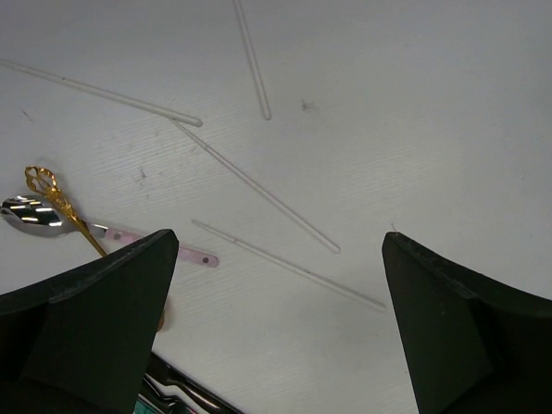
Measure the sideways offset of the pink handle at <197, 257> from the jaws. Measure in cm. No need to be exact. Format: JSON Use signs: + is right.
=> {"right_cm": -9}
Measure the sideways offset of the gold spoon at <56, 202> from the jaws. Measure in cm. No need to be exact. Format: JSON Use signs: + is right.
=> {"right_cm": -23}
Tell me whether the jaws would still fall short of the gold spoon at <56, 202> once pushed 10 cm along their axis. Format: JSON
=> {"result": true}
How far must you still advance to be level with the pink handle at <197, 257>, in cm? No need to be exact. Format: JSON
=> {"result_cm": 11}
